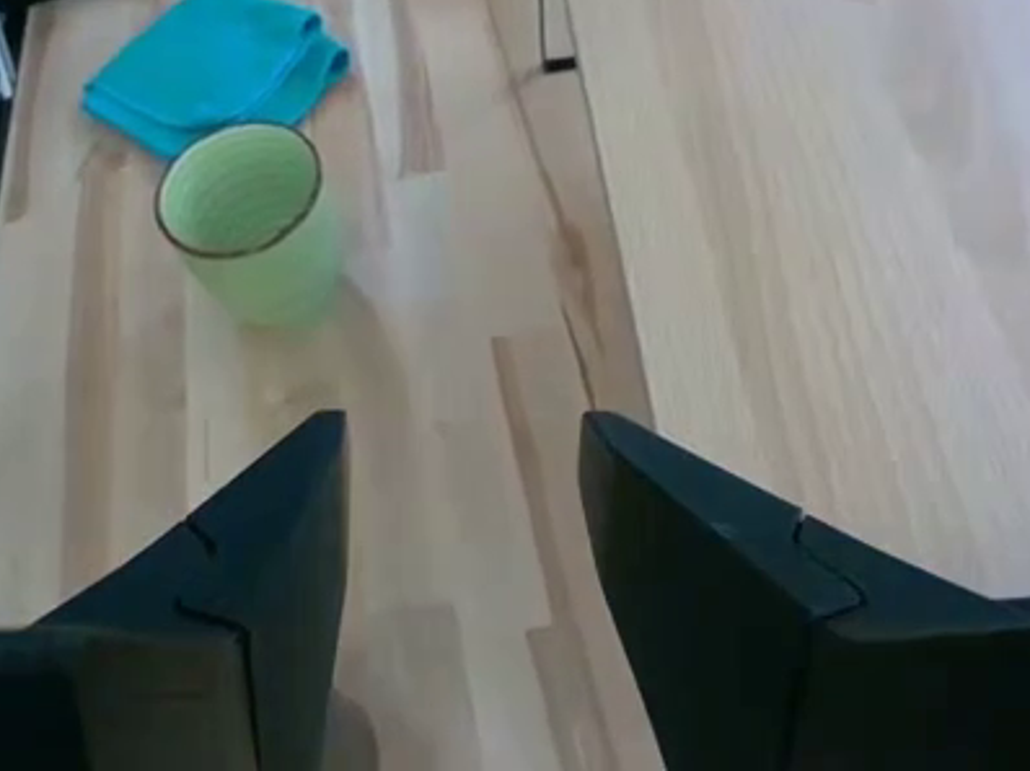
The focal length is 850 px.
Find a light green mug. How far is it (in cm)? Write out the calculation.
Pixel: (244, 210)
Edges: (219, 132), (281, 325)
Size in pixels = √((281 − 219)² + (325 − 132)²) = 203 px
Physical size ≈ 10.9 cm
Distance = focal length × physical size / size in pixels = 850 × 10.9 / 203 = 45.6 cm
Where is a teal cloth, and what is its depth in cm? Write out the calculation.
Pixel: (234, 60)
Edges: (146, 147), (295, 6)
Size in pixels = √((295 − 146)² + (147 − 6)²) = 205 px
Physical size ≈ 15.0 cm
Distance = focal length × physical size / size in pixels = 850 × 15.0 / 205 = 62.2 cm
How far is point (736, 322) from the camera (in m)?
0.295
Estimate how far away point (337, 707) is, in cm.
39.1
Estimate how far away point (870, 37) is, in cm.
35.0
